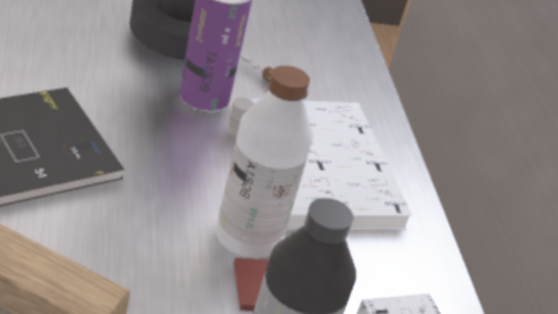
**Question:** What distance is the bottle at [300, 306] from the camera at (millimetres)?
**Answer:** 608 mm

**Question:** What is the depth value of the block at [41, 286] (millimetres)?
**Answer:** 662 mm

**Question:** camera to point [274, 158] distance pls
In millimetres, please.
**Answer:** 715 mm

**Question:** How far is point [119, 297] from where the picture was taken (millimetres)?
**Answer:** 670 mm

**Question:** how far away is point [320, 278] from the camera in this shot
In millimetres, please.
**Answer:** 600 mm

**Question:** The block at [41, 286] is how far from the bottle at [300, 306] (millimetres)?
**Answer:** 193 mm

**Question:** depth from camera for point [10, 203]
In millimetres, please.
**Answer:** 768 mm

